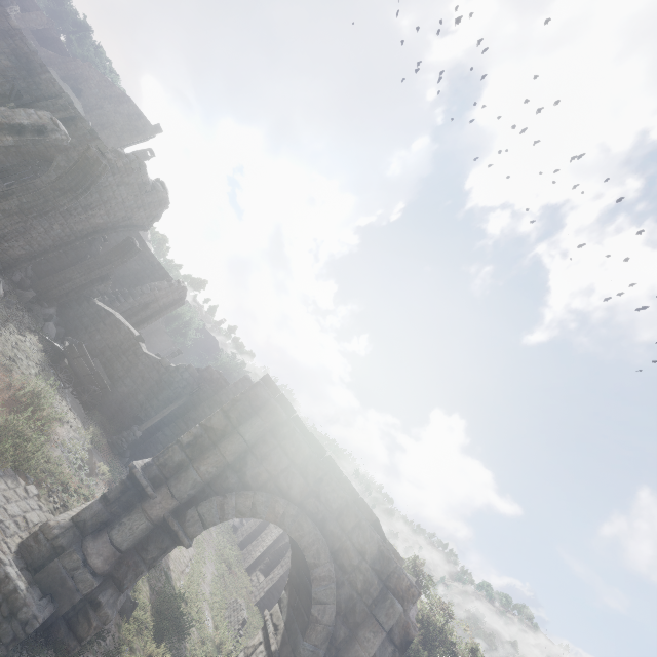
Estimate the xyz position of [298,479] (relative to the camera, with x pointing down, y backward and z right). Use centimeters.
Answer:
(399, -866, -80)

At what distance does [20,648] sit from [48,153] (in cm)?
2298

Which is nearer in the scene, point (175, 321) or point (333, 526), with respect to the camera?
point (333, 526)

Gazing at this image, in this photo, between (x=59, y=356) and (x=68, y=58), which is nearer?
(x=59, y=356)

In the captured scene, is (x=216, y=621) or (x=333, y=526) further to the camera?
(x=216, y=621)

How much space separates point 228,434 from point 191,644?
7.31 m

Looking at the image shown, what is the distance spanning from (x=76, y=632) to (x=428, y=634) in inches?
559

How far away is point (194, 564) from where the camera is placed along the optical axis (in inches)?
575

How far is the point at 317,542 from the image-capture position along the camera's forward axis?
8180 mm

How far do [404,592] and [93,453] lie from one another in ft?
38.4

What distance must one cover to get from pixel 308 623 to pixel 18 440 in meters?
8.18

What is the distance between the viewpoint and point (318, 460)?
29.2 feet

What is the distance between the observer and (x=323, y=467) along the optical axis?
8891 millimetres

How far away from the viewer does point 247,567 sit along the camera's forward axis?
2562 cm

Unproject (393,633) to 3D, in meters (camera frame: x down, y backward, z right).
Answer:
(7.60, -8.18, 1.62)

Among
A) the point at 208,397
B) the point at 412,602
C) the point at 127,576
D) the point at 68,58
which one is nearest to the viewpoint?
the point at 127,576

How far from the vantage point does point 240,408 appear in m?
8.78

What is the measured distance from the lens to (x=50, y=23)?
4338 centimetres

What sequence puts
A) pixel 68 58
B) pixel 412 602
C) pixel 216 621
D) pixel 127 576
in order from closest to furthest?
pixel 127 576
pixel 412 602
pixel 216 621
pixel 68 58

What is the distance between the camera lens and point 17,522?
6949 millimetres

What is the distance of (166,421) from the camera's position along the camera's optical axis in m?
17.7

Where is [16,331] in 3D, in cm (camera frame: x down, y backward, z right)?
(10, -1237, -1173)

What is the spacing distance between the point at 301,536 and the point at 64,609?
4799 mm
